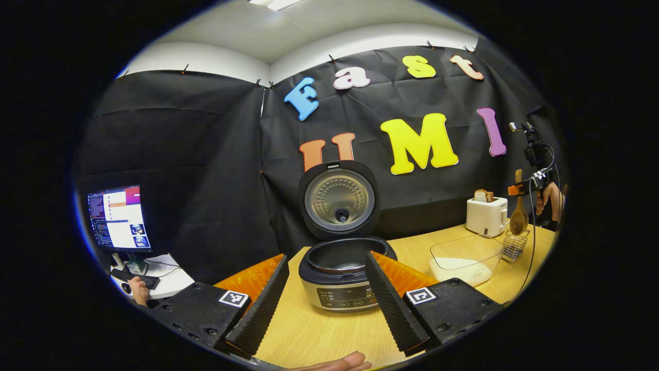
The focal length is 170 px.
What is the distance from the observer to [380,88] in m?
0.703

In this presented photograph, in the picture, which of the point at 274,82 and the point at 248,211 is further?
the point at 274,82

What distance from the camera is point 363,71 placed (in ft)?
2.403

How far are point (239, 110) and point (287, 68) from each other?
66.0 cm

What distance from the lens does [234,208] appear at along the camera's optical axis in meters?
0.765

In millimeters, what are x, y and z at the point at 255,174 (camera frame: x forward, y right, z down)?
(894, -434, -83)

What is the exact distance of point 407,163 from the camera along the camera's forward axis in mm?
673

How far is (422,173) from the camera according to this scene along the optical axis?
64.7cm

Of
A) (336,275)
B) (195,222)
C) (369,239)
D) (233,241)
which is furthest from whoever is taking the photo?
(233,241)

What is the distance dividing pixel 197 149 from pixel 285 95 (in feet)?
2.307

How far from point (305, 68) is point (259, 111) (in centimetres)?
54.7

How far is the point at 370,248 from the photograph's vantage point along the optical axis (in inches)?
15.77

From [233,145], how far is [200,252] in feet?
2.283

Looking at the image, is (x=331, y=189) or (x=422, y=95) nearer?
(x=331, y=189)

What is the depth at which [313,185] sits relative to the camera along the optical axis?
44.0cm

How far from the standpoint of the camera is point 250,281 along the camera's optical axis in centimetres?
8.7

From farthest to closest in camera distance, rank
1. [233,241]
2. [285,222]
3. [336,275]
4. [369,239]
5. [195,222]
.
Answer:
[285,222], [233,241], [195,222], [369,239], [336,275]

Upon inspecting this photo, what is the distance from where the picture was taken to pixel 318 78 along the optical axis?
0.865 metres

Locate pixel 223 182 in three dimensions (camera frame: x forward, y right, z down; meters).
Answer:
(0.735, -0.561, -0.025)

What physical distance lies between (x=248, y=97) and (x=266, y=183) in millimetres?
714

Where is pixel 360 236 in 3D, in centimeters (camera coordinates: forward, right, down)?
(45.7, 9.4, 16.6)

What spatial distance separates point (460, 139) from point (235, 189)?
1.192 metres

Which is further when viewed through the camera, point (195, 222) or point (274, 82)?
point (274, 82)
